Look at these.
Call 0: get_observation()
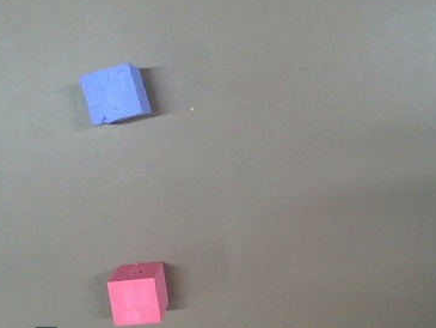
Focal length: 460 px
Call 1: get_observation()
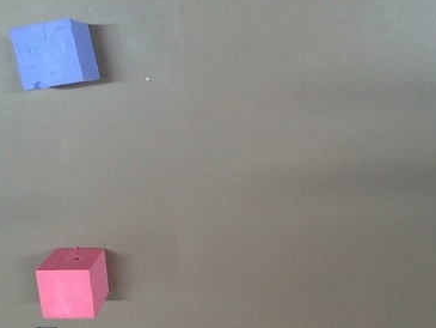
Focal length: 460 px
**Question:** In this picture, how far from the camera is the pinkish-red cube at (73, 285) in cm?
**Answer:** The photo places the pinkish-red cube at (73, 285) at a depth of 50.8 cm.

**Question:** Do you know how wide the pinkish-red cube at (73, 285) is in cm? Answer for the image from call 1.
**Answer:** The pinkish-red cube at (73, 285) is approximately 8.2 cm in width.

